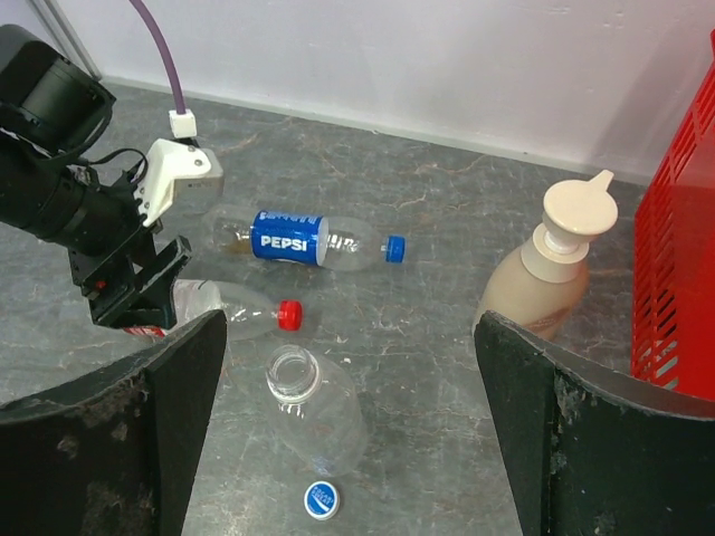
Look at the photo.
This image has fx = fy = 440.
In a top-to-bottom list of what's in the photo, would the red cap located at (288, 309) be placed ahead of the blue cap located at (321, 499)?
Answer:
Yes
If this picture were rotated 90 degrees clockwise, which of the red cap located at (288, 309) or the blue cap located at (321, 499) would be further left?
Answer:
The blue cap
